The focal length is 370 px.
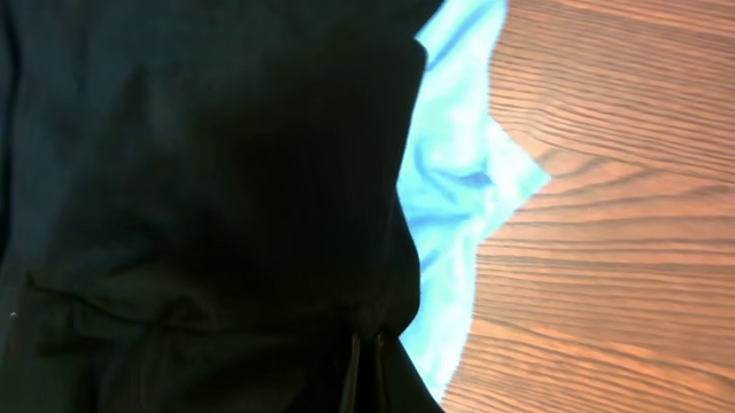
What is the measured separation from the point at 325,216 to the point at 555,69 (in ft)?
0.58

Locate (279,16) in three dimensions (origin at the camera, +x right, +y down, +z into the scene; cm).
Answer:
(-5.6, -12.0, 23.2)

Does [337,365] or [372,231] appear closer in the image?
[337,365]

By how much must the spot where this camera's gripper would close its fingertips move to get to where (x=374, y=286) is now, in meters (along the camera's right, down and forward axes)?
(0.005, 0.016, 0.139)

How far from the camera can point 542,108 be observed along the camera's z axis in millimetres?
243

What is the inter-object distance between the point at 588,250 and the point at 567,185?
47 millimetres

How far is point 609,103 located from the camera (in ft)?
0.79

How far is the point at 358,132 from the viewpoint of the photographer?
23.2 cm

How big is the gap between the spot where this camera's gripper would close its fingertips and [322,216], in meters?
0.14

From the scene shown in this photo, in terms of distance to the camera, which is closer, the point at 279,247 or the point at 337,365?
the point at 337,365

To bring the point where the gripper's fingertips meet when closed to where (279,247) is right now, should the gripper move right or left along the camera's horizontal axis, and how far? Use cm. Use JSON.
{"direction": "left", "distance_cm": 5.5}

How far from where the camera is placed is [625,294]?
25.0cm

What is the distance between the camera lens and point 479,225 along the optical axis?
0.800 ft

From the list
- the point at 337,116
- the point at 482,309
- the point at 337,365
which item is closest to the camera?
the point at 337,365

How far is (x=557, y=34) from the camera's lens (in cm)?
23.9

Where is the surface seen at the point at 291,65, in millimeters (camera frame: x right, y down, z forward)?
(-49, -89, 233)

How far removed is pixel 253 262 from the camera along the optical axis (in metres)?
0.24

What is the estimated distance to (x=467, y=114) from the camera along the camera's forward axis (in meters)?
0.23

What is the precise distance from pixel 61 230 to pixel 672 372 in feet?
1.37

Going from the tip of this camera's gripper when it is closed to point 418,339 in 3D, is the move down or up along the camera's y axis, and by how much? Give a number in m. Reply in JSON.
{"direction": "down", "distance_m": 0.050}

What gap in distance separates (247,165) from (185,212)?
0.05 m

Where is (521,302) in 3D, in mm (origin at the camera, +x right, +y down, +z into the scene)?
(104, 64, 252)

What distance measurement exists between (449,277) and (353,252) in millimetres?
64

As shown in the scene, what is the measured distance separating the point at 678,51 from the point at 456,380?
0.857 feet

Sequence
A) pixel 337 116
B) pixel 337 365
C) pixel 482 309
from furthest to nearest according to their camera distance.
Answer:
pixel 482 309, pixel 337 116, pixel 337 365

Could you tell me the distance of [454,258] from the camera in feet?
0.78

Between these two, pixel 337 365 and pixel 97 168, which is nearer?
pixel 337 365
